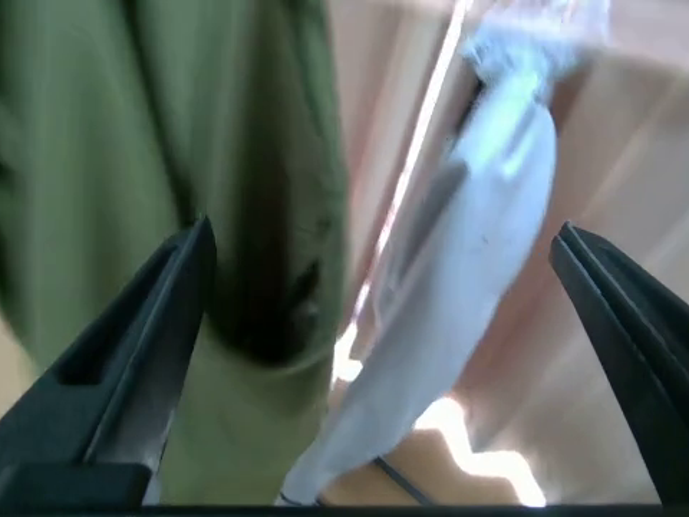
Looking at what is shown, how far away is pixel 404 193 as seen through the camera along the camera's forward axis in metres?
0.795

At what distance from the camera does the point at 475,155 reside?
239mm

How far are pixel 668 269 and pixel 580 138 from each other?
0.205 metres

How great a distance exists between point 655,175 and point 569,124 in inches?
4.44

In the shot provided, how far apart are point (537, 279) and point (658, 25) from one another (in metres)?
0.364

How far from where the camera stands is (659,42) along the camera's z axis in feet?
1.475

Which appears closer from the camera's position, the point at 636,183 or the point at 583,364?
the point at 636,183

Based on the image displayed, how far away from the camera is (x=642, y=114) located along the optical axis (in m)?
0.498

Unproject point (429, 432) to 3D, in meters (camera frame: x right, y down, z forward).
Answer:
(0.184, 0.377, 1.008)

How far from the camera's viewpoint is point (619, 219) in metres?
0.580

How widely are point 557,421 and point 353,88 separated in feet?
2.319

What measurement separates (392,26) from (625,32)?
28.4 centimetres

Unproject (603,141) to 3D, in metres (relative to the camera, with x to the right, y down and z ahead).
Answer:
(0.301, -0.136, 0.536)

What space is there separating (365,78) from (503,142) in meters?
0.498

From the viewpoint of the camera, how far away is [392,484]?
0.919 m

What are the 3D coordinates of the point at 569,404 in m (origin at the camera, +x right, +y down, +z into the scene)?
(0.401, 0.261, 0.827)

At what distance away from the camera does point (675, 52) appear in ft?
1.471

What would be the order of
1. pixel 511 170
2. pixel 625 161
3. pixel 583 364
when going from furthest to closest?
1. pixel 583 364
2. pixel 625 161
3. pixel 511 170

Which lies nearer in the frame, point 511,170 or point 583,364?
point 511,170

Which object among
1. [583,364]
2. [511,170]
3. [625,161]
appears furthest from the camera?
[583,364]

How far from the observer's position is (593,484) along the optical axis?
0.931 m

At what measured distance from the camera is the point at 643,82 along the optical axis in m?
0.479
